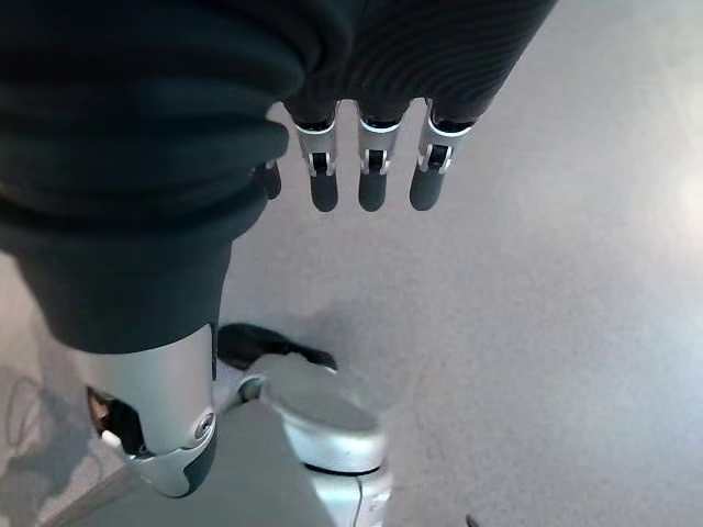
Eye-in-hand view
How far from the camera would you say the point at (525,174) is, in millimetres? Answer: 623
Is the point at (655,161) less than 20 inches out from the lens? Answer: no
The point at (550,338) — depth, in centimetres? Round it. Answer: 58
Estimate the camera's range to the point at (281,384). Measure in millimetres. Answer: 293
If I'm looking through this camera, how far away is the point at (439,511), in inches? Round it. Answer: 21
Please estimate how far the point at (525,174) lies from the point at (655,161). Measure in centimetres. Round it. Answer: 25
